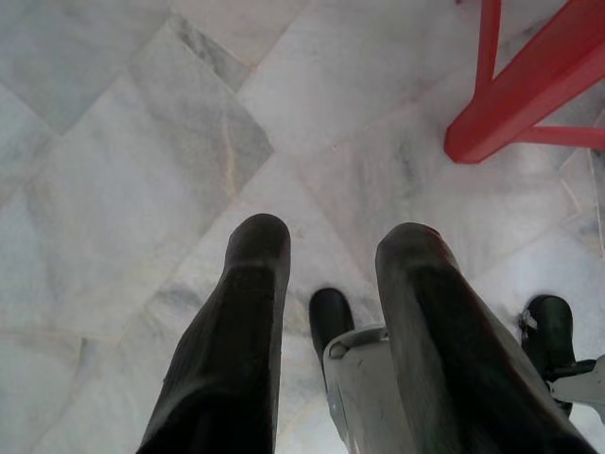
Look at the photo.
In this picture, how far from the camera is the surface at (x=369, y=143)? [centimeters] 66.6
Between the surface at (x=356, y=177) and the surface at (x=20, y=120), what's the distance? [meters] 0.640
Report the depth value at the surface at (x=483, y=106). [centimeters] 53.1
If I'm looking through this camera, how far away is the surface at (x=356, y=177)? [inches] 26.1
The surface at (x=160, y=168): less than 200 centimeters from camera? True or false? true
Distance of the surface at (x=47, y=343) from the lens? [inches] 26.7
